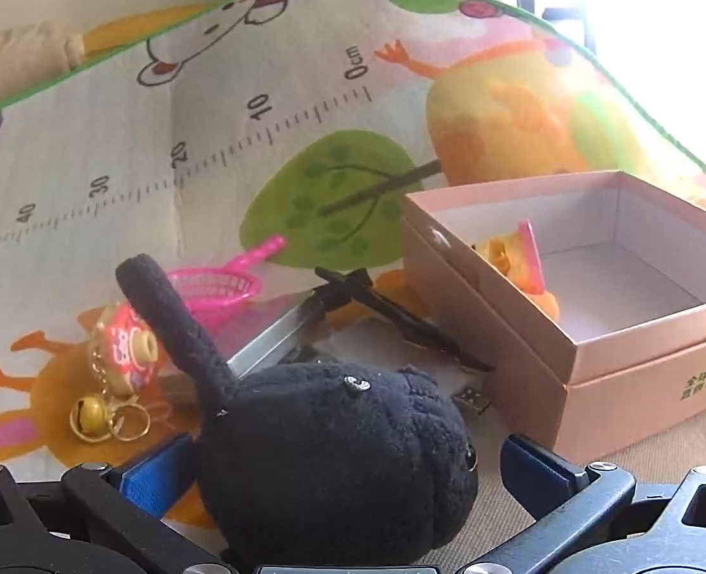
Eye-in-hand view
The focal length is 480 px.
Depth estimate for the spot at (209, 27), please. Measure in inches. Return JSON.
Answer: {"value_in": 21.2}
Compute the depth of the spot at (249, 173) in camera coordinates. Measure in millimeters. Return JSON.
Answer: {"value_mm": 437}
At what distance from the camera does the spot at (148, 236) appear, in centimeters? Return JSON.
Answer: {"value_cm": 42.0}
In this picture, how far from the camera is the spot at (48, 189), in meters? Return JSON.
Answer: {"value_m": 0.474}
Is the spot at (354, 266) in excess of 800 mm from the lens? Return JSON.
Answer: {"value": false}
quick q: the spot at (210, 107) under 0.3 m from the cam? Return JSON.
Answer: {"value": false}
